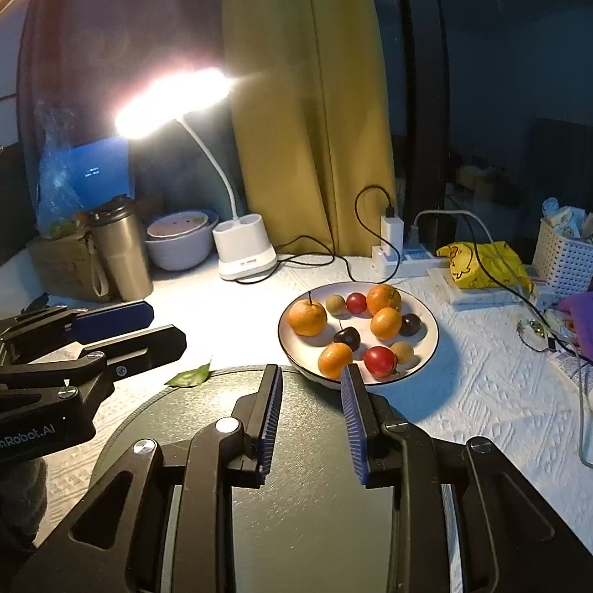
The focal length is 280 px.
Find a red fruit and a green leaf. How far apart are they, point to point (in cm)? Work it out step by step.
Red fruit: pixel (379, 359), depth ≈ 25.9 cm
Green leaf: pixel (194, 377), depth ≈ 28.2 cm
Difference in the image plane ≈ 19.5 cm
Depth difference = 28.2 - 25.9 = 2.3 cm
Distance = sqrt(difference in the image plane^2 + depth difference^2) = sqrt(19.5^2 + 2.3^2) = 19.6 cm
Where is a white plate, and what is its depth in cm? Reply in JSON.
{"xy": [303, 351], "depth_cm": 30.5}
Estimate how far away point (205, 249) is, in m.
0.48
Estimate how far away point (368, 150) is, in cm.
37.4
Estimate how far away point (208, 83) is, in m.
0.24
